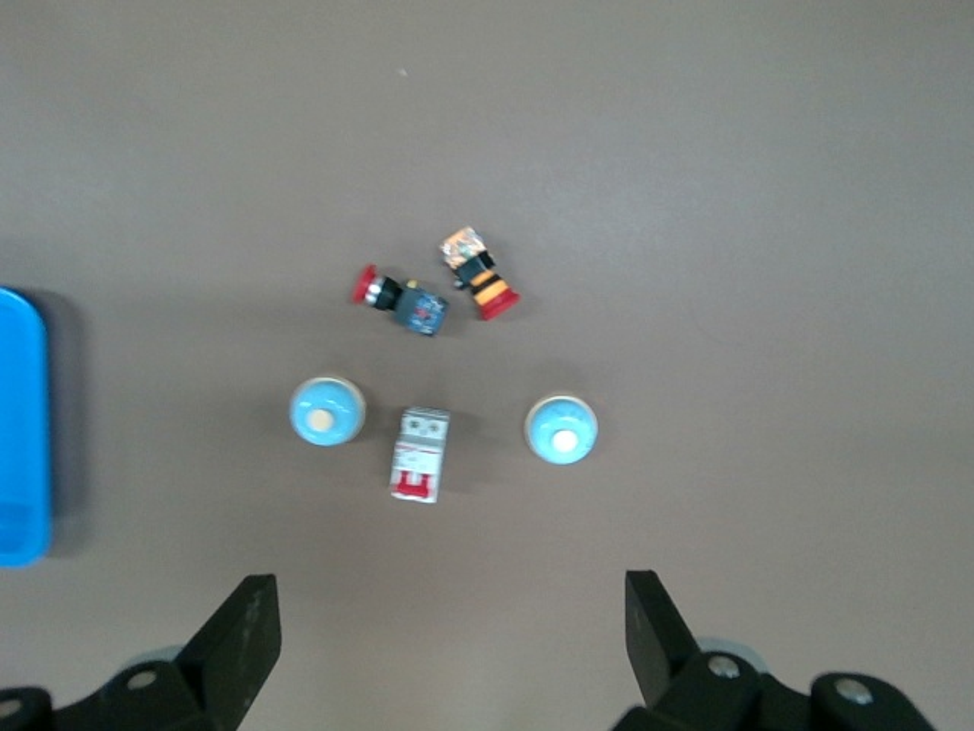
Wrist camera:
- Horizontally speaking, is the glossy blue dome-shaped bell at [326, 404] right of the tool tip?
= No.
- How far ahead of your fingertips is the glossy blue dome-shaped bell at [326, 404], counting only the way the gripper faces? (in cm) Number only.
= 35.1
